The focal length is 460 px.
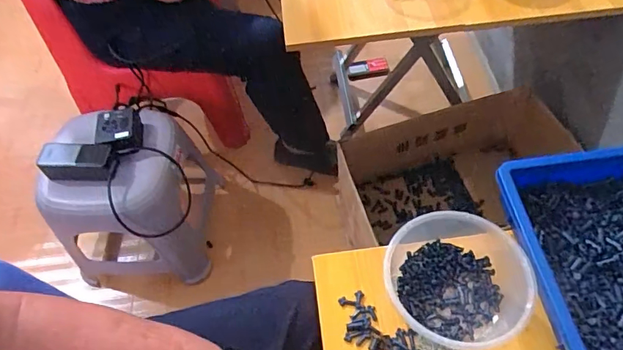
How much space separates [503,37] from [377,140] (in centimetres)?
67.7

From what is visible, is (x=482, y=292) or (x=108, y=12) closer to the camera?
(x=482, y=292)

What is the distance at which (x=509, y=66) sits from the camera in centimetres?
158.3

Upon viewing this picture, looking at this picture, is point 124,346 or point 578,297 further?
point 578,297

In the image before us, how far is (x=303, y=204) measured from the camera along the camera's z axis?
3.872 ft

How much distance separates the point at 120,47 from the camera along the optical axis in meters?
1.016

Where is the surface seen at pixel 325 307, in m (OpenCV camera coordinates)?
(0.016, 0.148, 0.518)

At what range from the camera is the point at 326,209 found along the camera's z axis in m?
1.153

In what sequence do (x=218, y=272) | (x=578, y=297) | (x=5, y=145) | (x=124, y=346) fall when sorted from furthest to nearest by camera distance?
(x=5, y=145) → (x=218, y=272) → (x=578, y=297) → (x=124, y=346)

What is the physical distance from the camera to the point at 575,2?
0.812 m

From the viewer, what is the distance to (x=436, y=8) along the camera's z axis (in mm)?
826

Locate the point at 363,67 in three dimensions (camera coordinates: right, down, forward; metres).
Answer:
(0.164, -0.336, 1.446)

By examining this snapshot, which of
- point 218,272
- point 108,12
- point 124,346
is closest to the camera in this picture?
point 124,346

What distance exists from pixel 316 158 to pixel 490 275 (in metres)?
0.716

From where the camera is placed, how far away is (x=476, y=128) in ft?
3.734

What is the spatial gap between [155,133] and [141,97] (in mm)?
241

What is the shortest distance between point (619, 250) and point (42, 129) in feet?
4.892

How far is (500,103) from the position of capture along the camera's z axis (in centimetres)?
109.2

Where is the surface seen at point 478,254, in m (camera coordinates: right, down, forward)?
(0.190, 0.090, 0.524)

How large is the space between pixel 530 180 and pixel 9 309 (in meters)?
0.536

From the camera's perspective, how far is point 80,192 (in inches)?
35.83

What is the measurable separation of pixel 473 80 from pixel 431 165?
624mm

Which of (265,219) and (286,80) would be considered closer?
(286,80)
